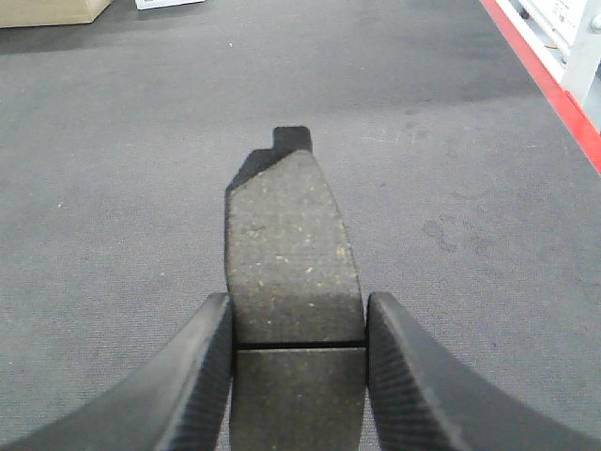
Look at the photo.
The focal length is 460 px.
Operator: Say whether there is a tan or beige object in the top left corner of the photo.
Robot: Yes, part of a tan object is visible in the top left corner.
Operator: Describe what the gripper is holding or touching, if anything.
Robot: The gripper does not appear to be holding anything, though its tips may be resting against the dark surface.
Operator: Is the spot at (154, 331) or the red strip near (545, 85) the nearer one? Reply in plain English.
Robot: Should be the spot at (154, 331).
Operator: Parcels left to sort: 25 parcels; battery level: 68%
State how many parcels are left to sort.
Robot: 25 parcels
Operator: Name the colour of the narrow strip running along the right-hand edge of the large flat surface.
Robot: Red
